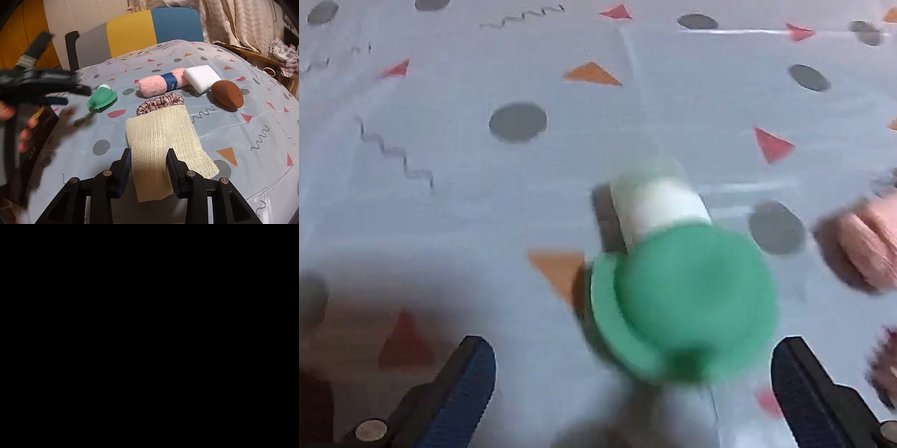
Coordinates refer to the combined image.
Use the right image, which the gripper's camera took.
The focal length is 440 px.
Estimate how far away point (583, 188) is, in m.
0.205
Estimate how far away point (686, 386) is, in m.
0.161
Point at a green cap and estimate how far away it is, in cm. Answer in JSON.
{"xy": [686, 309], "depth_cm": 15.2}
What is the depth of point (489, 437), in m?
0.140
